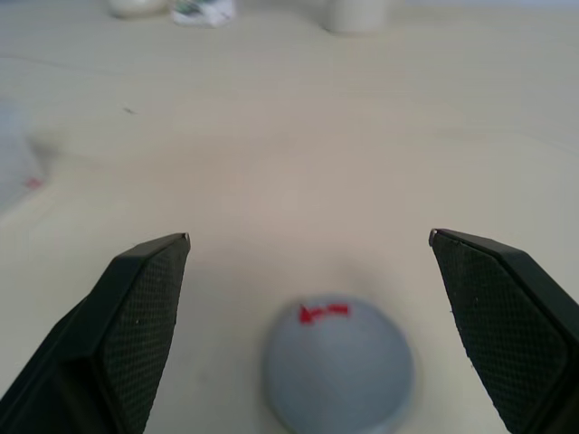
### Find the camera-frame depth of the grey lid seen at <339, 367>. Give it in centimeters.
Depth: 12.6 centimeters.

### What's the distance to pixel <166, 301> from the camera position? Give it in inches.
Roughly 3.3 inches.

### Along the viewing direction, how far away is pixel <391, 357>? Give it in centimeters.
12.7 centimeters.

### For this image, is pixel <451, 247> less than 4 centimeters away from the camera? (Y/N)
N

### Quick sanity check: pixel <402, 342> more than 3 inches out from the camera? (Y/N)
Y

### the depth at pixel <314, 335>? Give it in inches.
Around 5.4 inches.

